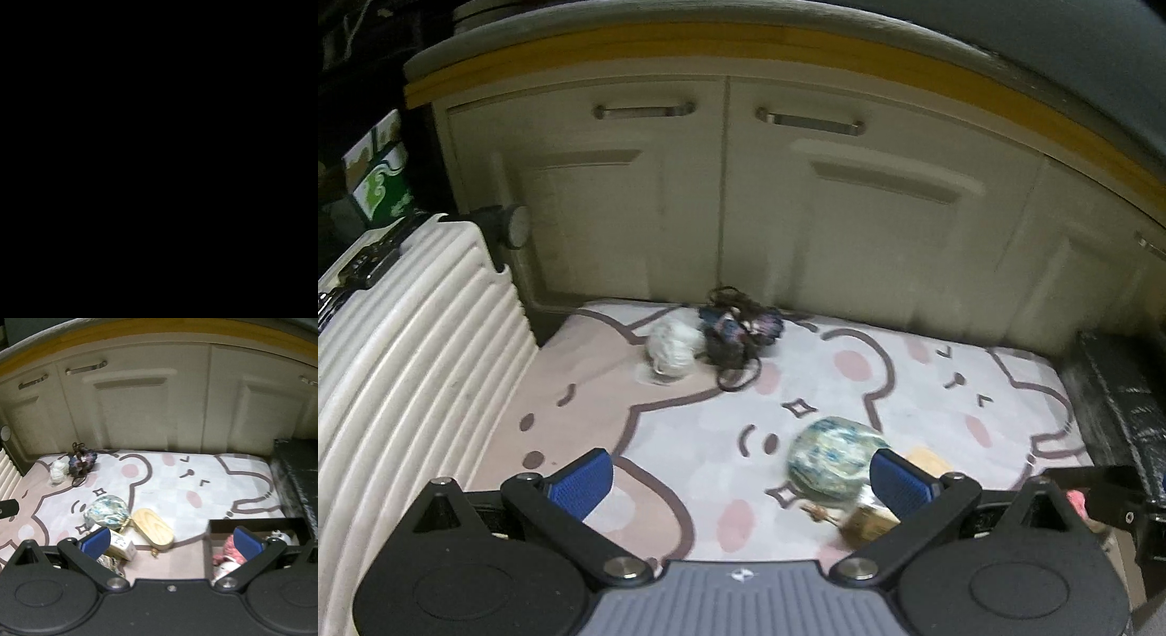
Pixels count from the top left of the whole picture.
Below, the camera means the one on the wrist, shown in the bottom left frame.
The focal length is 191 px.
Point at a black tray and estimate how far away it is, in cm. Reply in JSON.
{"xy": [256, 524], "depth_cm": 31.3}
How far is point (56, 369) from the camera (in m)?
0.329
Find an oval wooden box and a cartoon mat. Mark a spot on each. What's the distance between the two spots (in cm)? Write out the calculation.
Oval wooden box: at (154, 528), depth ≈ 34.0 cm
Cartoon mat: at (169, 477), depth ≈ 45.5 cm
Offset in the image plane ≈ 9.9 cm
Depth offset = 45.5 - 34.0 = 11.5 cm
Total distance = sqrt(offset in the image plane^2 + depth offset^2) = sqrt(9.9^2 + 11.5^2) = 15.2 cm
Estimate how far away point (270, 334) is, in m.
0.243
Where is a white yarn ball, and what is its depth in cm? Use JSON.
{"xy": [59, 471], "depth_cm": 43.4}
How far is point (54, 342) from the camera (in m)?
0.254
